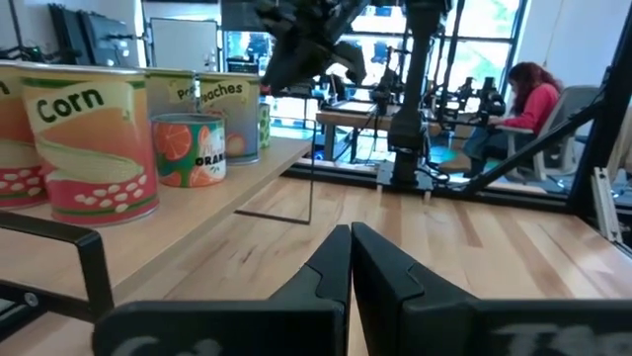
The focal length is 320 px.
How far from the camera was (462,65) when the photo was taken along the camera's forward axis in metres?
3.790

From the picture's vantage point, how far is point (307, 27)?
0.399 meters

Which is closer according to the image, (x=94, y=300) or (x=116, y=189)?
(x=94, y=300)

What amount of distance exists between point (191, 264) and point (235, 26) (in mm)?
4683

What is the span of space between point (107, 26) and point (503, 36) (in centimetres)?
453.8

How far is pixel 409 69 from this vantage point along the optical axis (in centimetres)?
67.4

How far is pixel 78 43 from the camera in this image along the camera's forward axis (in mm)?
3450

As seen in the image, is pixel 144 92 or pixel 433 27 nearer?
pixel 144 92

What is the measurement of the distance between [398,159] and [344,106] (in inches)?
65.97

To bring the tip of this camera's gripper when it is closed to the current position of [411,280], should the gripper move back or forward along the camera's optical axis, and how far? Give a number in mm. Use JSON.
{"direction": "back", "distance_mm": 44}

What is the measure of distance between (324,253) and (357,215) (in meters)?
0.535

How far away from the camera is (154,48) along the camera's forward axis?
15.282ft

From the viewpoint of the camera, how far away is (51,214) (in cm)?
21.6

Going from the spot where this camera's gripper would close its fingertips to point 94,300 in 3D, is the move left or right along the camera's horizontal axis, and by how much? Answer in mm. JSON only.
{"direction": "left", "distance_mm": 116}

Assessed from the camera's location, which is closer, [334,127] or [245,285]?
[245,285]

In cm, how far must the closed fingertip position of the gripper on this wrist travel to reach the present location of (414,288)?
4.8

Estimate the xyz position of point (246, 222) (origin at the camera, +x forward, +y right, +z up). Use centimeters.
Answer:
(54.9, -12.5, -7.1)

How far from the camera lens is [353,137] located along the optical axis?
298.8 cm

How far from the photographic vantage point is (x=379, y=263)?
0.074 metres

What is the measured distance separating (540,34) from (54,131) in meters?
4.393

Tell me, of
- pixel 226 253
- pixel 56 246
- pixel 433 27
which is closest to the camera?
pixel 56 246

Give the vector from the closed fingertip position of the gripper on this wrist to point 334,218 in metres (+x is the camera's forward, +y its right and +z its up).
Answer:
(0.483, 0.018, -0.049)

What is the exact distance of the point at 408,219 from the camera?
609 millimetres

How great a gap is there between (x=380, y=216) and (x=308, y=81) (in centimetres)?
30.2

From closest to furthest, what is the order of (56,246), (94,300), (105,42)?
1. (94,300)
2. (56,246)
3. (105,42)

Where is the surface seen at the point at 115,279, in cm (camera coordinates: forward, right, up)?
(16.1, -10.4, -5.0)

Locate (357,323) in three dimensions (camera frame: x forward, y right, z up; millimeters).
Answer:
(347, 42, -155)
